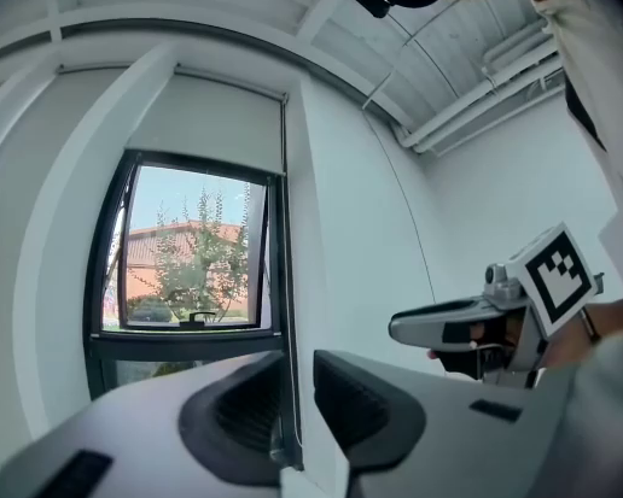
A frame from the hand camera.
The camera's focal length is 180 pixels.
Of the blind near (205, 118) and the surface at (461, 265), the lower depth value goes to the blind near (205, 118).
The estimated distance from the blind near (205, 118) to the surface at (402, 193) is 46.5 in.
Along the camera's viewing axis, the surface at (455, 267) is 53.0 in out.
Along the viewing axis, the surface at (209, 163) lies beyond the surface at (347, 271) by 4.6 in.
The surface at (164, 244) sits 26.4 in from the camera.
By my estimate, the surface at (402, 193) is 43.0 in from the camera.
